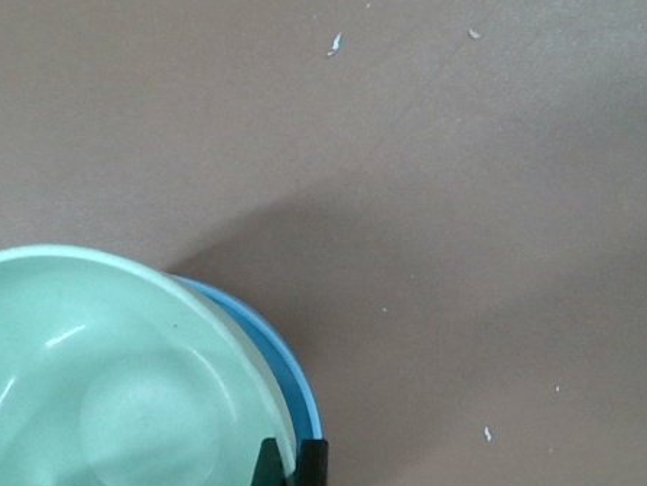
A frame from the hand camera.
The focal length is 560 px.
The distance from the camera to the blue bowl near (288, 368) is 21 cm.
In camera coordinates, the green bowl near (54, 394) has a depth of 19 cm.
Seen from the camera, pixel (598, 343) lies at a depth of 23 cm.
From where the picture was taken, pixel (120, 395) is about 20 cm away.
